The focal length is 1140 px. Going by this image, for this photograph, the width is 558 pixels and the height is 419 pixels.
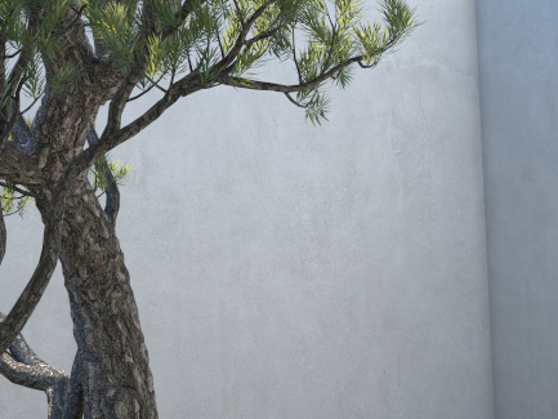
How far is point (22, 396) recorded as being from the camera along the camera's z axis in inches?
192

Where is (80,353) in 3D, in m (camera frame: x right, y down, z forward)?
(-0.36, 0.26, 2.06)

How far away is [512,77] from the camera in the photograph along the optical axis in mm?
5831

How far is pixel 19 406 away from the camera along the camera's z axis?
487 cm

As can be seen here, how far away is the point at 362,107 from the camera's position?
5728 millimetres

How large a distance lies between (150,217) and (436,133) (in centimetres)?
165

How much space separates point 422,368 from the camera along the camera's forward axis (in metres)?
5.86

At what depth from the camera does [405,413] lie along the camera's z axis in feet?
19.0

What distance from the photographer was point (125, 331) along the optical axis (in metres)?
2.05

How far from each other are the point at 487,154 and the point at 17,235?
8.31ft

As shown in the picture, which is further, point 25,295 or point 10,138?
point 10,138

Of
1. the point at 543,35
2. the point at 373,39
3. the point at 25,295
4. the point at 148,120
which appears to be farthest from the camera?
the point at 543,35

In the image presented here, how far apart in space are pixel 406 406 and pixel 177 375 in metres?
1.28

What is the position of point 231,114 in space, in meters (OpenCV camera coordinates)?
(-0.23, -0.45, 5.38)

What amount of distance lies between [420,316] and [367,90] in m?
1.18

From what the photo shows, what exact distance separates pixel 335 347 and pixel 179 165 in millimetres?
1205

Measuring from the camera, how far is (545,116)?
221 inches

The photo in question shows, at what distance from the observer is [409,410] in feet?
19.1

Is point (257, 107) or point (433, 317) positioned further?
point (433, 317)

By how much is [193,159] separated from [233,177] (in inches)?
8.7

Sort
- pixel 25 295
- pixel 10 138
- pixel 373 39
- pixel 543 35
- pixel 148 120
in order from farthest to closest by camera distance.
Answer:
pixel 543 35, pixel 10 138, pixel 25 295, pixel 148 120, pixel 373 39

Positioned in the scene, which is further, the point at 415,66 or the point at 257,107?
the point at 415,66

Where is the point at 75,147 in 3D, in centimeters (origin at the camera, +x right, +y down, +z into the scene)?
(-35, -11, 198)
